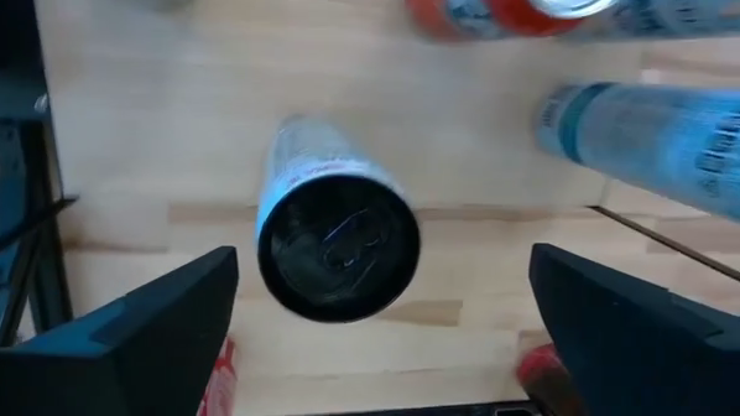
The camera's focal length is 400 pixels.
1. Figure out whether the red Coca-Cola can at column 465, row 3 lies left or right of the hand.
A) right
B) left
A)
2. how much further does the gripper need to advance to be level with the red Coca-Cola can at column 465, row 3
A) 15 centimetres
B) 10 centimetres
B)
